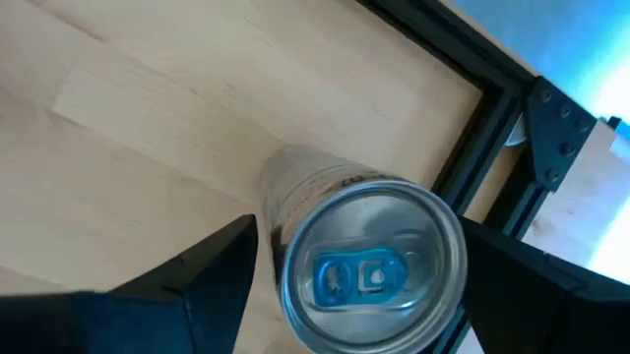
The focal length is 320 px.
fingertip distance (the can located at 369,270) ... 1.0 in
